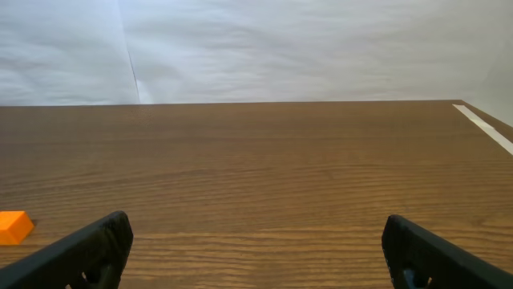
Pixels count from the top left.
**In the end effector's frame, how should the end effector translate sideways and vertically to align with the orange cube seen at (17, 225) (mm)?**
271 to the left; 143 down

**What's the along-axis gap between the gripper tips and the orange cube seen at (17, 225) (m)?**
0.138

